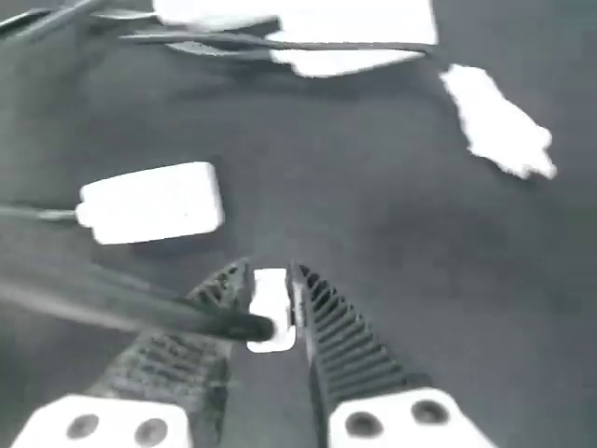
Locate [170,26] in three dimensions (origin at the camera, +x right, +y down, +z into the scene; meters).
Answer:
(-0.060, -0.087, 0.187)

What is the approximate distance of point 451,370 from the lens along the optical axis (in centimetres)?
20.1

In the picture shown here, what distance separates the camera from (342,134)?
0.188 m

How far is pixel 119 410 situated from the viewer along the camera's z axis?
0.074m

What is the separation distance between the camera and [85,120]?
192 mm

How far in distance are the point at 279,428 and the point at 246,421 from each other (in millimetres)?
16

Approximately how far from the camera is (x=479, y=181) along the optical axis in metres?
0.189

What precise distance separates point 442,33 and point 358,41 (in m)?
0.036

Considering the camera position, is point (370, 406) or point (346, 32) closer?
point (370, 406)

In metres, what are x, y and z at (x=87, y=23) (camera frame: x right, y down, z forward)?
(-0.097, -0.089, 0.187)

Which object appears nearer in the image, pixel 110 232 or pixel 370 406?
pixel 370 406

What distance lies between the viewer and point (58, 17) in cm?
18.7

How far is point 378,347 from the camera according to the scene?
0.311 feet

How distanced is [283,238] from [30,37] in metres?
0.145

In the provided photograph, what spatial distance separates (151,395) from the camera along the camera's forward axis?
82mm

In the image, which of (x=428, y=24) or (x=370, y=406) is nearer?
(x=370, y=406)

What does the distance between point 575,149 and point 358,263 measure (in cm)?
10.7

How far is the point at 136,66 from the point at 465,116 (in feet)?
0.481

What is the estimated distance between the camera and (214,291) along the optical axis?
0.117 m

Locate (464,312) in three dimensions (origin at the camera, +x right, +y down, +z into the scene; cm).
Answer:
(7.3, 4.1, 19.7)

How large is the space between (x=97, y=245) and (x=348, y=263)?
118mm
